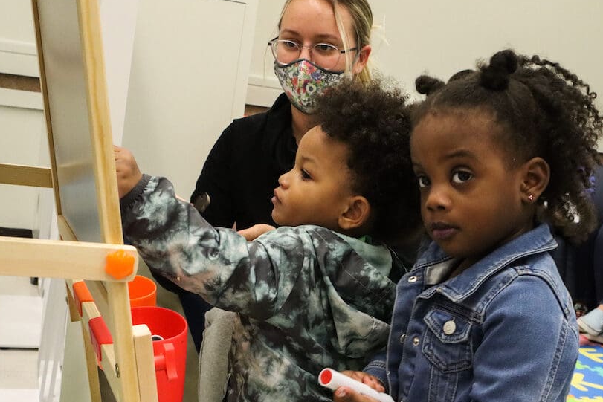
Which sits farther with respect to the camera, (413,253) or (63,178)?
(413,253)

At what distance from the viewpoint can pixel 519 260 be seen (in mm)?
783

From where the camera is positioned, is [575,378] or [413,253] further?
[575,378]

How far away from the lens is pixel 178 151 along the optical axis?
201cm

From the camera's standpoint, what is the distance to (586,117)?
0.84 metres

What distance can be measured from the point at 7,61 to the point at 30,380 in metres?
1.41

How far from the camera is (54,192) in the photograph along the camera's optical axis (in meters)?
0.98

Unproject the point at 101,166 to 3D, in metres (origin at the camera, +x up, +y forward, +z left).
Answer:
(0.03, 0.57, 0.17)

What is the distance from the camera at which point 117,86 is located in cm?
135

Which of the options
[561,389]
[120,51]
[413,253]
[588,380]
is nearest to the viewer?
[561,389]

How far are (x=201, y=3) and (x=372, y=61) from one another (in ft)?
2.04

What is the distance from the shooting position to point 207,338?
1003 millimetres

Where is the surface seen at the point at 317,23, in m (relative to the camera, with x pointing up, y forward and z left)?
(0.38, 1.44, -0.03)

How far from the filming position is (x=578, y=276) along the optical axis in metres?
3.19

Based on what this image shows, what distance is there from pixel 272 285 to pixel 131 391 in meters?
0.22

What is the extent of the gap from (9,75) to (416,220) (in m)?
2.44

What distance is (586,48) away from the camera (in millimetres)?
3514

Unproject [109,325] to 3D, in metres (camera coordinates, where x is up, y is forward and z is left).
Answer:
(-0.12, 0.65, 0.19)

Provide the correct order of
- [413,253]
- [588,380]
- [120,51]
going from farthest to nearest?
[588,380] → [120,51] → [413,253]

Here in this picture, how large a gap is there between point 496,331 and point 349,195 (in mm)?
301

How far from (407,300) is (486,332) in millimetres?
142

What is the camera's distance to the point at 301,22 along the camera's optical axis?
1445mm

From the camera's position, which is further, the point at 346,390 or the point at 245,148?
the point at 245,148
